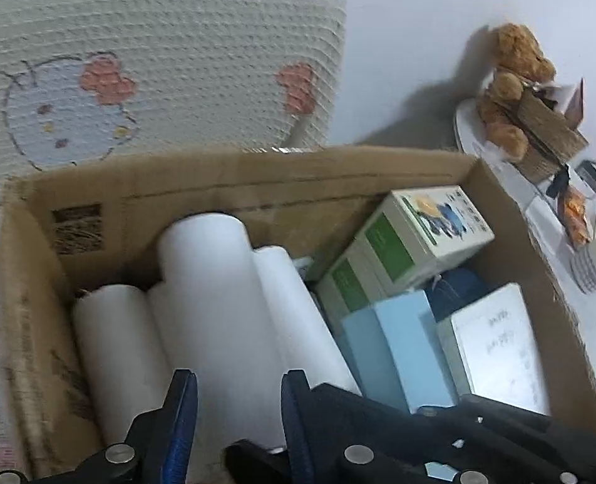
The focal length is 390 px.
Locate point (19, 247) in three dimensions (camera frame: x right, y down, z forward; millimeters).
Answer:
(-94, -1, 107)

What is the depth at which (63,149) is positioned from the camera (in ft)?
0.917

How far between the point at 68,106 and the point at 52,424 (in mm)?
252

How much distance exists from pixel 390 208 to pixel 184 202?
12.7 centimetres

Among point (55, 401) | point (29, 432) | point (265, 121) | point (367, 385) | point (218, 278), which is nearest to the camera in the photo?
point (29, 432)

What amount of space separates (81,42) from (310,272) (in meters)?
0.236

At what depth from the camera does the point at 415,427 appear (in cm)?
13.9

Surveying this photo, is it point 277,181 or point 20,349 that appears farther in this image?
point 277,181

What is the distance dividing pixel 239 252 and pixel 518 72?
66.4cm

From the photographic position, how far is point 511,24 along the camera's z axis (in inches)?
21.29

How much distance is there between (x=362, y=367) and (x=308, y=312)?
0.058 meters

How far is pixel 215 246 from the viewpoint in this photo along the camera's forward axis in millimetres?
171

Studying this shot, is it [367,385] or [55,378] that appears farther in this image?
[367,385]

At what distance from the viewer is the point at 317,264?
27.5cm

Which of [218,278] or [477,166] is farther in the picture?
[477,166]

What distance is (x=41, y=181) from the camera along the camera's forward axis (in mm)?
117

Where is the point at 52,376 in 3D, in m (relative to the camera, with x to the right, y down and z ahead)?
(-0.081, 0.044, 0.104)

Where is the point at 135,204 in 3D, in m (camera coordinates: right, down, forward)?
(-0.067, -0.017, 0.151)

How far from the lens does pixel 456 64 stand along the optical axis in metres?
0.620

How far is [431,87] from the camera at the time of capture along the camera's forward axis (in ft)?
2.148

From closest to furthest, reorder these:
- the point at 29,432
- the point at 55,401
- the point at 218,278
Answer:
the point at 29,432
the point at 55,401
the point at 218,278

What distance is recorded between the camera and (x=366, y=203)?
0.789 ft

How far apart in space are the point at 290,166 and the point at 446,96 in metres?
0.648
